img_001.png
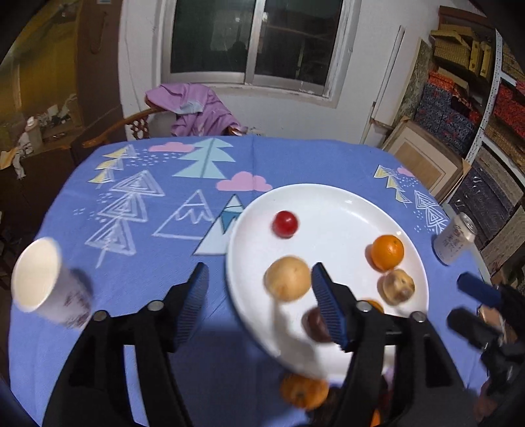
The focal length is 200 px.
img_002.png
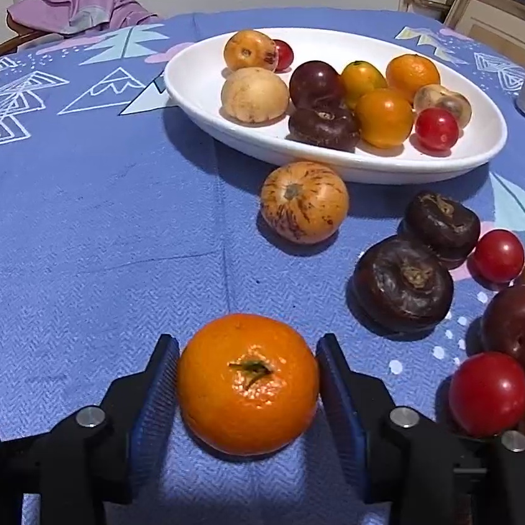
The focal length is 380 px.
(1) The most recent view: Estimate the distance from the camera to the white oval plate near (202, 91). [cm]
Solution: 27.1 cm.
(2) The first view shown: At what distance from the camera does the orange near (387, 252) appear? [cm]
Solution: I'd estimate 20.8 cm.
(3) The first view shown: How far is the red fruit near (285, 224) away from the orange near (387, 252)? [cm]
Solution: That's roughly 13.3 cm.
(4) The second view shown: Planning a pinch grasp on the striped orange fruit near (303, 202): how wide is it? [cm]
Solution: 4.0 cm or so.
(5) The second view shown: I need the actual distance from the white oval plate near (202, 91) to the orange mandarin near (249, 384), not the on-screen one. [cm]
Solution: Somewhere around 23.6 cm.
